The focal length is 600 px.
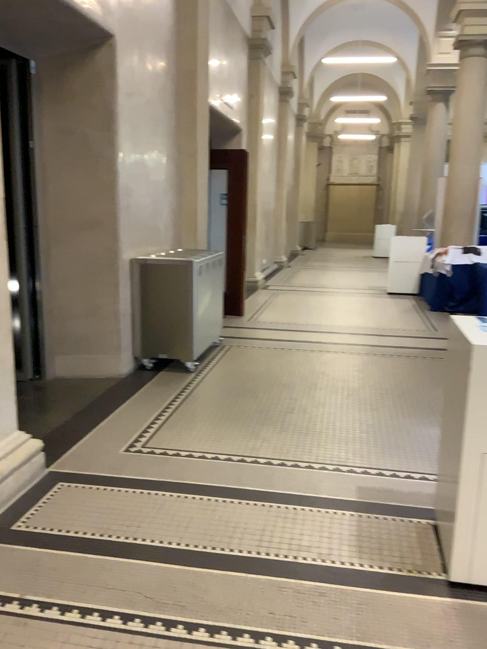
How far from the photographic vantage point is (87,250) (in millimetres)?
4941

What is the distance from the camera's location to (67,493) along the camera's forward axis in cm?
303

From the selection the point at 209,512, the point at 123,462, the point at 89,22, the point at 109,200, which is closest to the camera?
the point at 209,512

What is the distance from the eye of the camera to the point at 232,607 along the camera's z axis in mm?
2193

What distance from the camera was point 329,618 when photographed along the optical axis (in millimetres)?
2145

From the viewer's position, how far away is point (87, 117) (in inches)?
186

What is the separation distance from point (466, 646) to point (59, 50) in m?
4.64

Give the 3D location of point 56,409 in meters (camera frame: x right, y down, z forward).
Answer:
(-1.33, 0.60, 4.23)

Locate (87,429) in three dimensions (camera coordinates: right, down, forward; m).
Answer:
(-1.02, 0.68, 3.90)

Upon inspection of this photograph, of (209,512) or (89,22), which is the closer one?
(209,512)

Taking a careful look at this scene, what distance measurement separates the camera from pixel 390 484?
317 cm

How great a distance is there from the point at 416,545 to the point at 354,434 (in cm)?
130

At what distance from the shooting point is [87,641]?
6.62 feet

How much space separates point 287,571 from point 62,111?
389 cm

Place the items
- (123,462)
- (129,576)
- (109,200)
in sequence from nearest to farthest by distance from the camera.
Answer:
(129,576) < (123,462) < (109,200)

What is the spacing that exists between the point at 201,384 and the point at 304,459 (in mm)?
1617

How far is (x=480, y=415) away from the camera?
85.4 inches

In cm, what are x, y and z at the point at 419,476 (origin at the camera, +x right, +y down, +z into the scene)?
(97, 84, 327)

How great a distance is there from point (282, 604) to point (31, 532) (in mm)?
1179

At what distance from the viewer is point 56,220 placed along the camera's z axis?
4862 mm

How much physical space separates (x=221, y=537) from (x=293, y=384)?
2384 millimetres

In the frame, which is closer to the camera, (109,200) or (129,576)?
(129,576)

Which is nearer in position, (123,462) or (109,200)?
(123,462)
